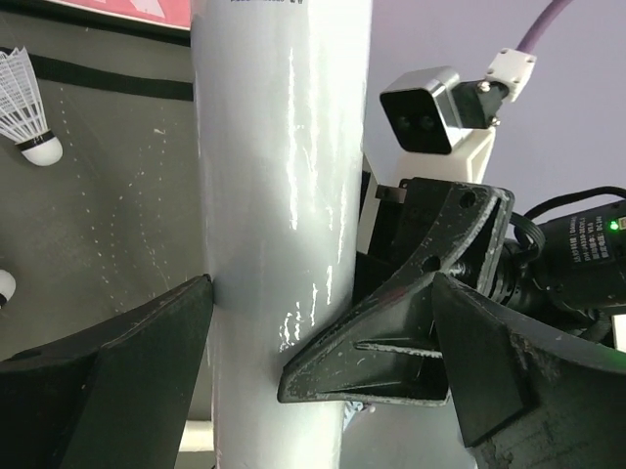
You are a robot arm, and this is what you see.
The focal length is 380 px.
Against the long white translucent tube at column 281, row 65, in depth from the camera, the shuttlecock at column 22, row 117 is farther.
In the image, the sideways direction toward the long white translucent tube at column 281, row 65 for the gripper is left.
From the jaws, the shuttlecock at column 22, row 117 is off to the left as seen in the photo.
